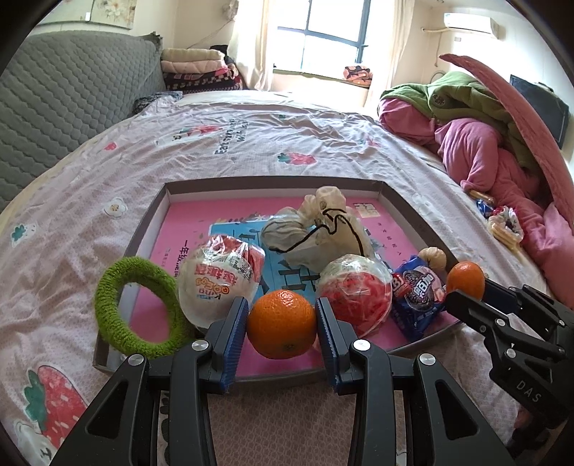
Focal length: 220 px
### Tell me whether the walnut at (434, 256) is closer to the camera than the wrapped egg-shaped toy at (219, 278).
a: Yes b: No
b

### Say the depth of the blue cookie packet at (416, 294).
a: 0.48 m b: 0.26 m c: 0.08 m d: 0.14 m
d

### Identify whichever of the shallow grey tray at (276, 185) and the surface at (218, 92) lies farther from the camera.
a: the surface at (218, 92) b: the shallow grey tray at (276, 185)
a

